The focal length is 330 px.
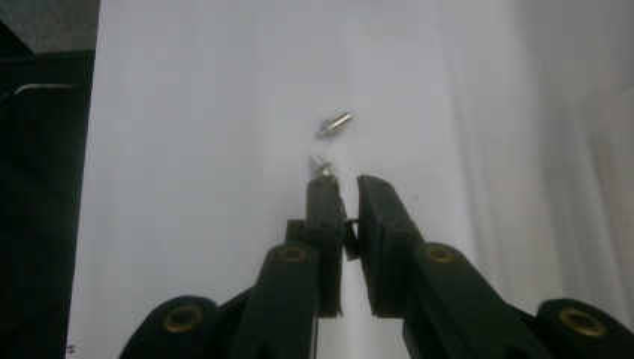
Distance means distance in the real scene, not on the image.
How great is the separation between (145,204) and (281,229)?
6.0cm

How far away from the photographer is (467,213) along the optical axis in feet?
0.46

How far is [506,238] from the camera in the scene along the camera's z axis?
0.453 ft

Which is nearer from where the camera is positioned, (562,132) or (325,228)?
(325,228)

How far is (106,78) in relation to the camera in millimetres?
150

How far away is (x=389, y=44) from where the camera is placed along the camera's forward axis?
6.12 inches

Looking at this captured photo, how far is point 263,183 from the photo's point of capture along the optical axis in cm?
14.1

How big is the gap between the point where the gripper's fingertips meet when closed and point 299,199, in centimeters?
3.2

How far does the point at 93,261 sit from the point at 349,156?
0.12 m

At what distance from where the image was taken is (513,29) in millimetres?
158

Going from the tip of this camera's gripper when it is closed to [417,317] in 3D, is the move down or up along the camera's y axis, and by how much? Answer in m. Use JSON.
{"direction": "down", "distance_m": 0.022}

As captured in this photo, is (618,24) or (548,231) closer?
(548,231)

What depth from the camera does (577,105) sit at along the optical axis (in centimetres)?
15.1

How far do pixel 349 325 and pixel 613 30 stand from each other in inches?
7.46

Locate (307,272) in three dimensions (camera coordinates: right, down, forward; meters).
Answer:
(-0.002, 0.018, 0.061)

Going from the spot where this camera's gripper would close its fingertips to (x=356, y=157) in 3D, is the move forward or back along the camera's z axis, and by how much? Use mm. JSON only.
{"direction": "forward", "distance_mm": 31}

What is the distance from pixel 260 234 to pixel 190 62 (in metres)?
0.09

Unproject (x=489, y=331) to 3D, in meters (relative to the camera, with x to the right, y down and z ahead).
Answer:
(0.026, 0.023, 0.048)

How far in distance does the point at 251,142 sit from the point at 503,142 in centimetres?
11.3

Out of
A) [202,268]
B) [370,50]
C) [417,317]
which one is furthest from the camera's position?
[370,50]

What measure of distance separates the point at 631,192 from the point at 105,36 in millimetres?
251

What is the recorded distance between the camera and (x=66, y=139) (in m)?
0.24

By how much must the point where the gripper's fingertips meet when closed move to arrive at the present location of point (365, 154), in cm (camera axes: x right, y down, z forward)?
(1.3, -1.7, 3.2)

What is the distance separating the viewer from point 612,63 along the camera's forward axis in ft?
0.51

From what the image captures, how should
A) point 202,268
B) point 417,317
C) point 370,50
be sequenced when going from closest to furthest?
point 417,317, point 202,268, point 370,50

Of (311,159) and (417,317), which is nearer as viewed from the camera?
(417,317)

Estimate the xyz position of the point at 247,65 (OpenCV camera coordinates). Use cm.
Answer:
(-3.2, -5.3, 15.2)
